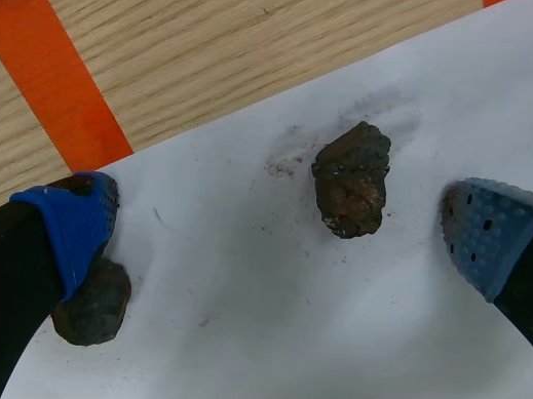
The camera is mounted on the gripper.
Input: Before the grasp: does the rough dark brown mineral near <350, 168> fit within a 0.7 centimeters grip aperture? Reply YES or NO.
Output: NO
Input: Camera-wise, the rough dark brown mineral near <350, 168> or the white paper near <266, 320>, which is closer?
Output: The rough dark brown mineral
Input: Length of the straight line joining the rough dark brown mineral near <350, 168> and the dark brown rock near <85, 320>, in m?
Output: About 0.087 meters
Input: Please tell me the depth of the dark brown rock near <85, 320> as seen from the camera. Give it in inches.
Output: About 4.7 inches
